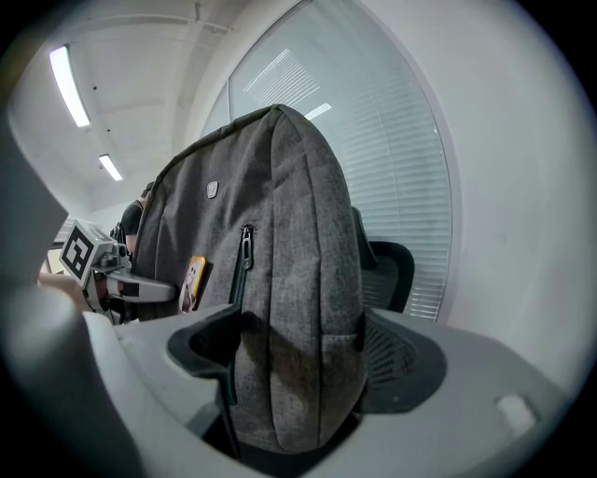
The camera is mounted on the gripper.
I wonder if point x=370, y=171 is further away from the camera than point x=418, y=193.
Answer:
Yes.
What distance is point x=379, y=175 from the camera at (cm)? Tell me briefly.
Answer:
About 38.4 centimetres.
Depth estimate for point x=405, y=131, please. I need it in cm. Tell me briefly.
Answer:
About 29.1 centimetres.
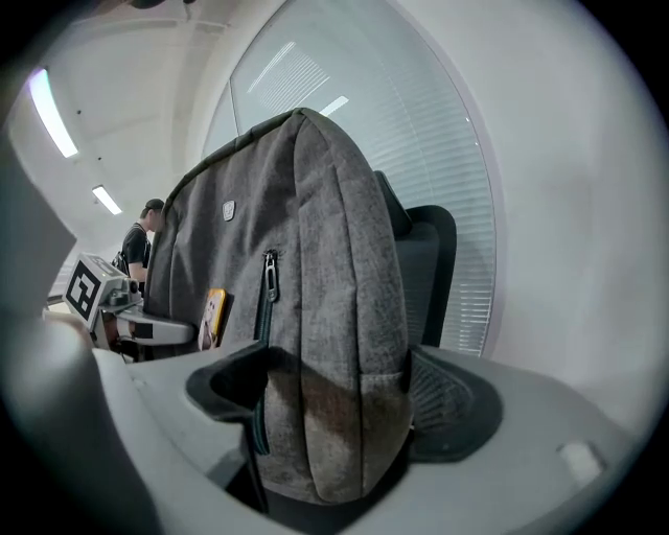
What distance is point x=405, y=158 from the camera at (cm)? Tell me briefly.
Answer:
About 37.7 centimetres.
Depth estimate for point x=420, y=140, please. I need it in cm. Tell me briefly.
Answer:
About 33.1 centimetres.
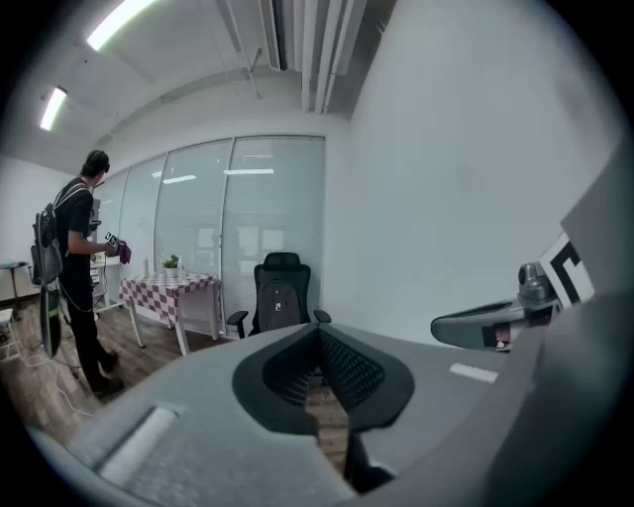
What distance is point x=235, y=225 from the camera at (cm)? Tell me briefly.
Answer:
About 149.2 centimetres.
Depth estimate for the bag near x=278, y=307, please. I need it in cm. Tell me briefly.
Answer:
About 116.4 centimetres.
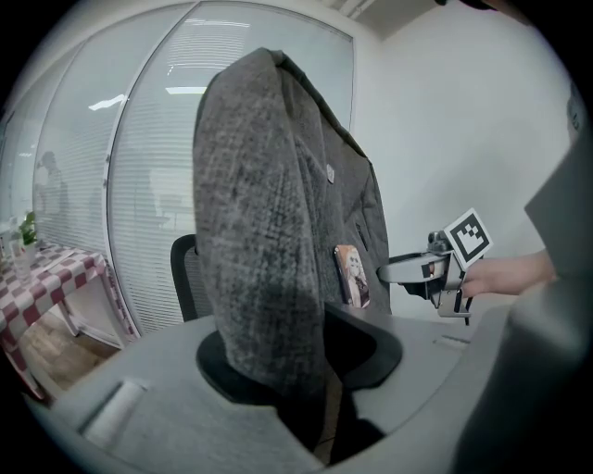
What distance is point x=393, y=150 from the camera at (cm)? Tell me briefly.
Answer:
About 63.6 centimetres.
Depth estimate for point x=402, y=161, please. I need it in cm. Tell me briefly.
Answer:
About 60.7 centimetres.
